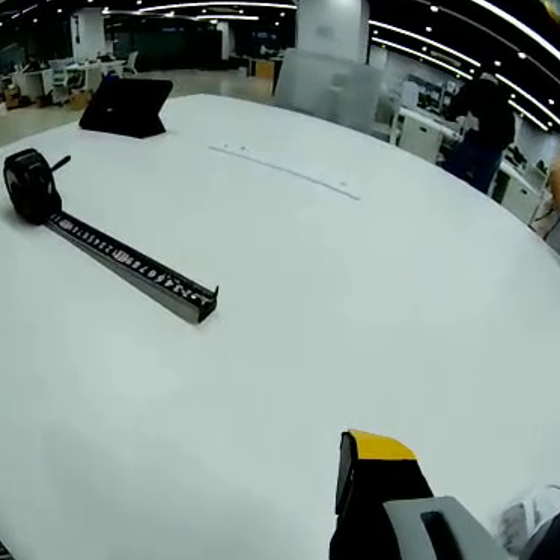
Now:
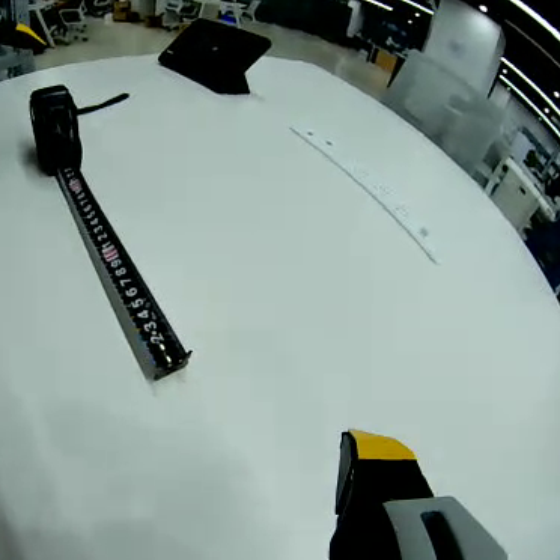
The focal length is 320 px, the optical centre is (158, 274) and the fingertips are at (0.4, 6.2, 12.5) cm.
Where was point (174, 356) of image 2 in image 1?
[206, 298]
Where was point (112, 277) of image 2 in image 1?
[131, 270]
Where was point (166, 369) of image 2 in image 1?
[204, 310]
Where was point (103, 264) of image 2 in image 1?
[119, 264]
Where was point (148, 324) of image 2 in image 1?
[176, 287]
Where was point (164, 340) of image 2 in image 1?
[194, 292]
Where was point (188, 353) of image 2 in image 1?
[215, 292]
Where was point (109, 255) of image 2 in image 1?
[120, 258]
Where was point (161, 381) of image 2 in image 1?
[204, 322]
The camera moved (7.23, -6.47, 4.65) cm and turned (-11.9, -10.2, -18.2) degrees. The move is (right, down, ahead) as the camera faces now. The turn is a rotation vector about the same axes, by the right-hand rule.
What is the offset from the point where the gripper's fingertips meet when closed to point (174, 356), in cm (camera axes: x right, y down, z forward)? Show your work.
Match in image 1: (206, 298)
Lens distortion: small
Without the rotation = (206, 298) rotated by (11.9, 10.2, 18.2) degrees = (266, 256)
Parallax in y = 256 - 356 = -100 px
Pixels from centre = 256 - 274 = -18 px
Depth = (focal length * move down - pixels from centre * move ahead) / parallax = (320 * (-6.47) - (-18) * 4.65) / (-100) = (-2070.4 - (-83.7)) / (-100) = -1986.7 / (-100) = 19.9 cm
Right of the camera: about 1.0 cm
Down from the camera: about 5.3 cm
Offset = (right, down, depth) - fingertips = (1.0, 5.3, 19.9) - (0.4, 6.2, 12.5) = (0.6, -0.9, 7.4) cm
Would closing now pinch that exact spot? no
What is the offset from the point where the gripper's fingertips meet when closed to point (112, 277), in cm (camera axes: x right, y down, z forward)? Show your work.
Match in image 1: (131, 270)
Lens distortion: small
Without the rotation = (131, 270) rotated by (11.9, 10.2, 18.2) degrees = (201, 204)
Parallax in x = 201 - 112 = 89 px
Pixels from centre = 201 - 158 = 43 px
Depth = (focal length * move right - pixels from centre * move ahead) / parallax = (320 * 7.23 - 43 * 4.65) / 89 = (2313.6 - 199.95) / 89 = 2113.65 / 89 = 23.7 cm
Right of the camera = (x - centre x) * depth / focal length = (112 - 158) * 23.7 / 320 = -3.4 cm
Down from the camera = (y - centre y) * depth / focal length = (277 - 274) * 23.7 / 320 = 0.2 cm
Offset = (right, down, depth) - fingertips = (-3.4, 0.2, 23.7) - (0.4, 6.2, 12.5) = (-3.8, -6.0, 11.2) cm
Would closing now pinch that exact spot? no
